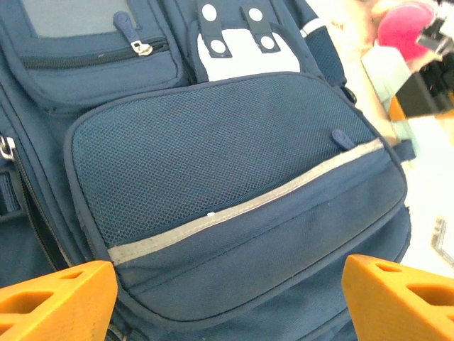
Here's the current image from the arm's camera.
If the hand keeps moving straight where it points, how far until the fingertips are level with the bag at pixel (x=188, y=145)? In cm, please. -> 11.9
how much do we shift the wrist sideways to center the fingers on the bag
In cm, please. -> left 2.8
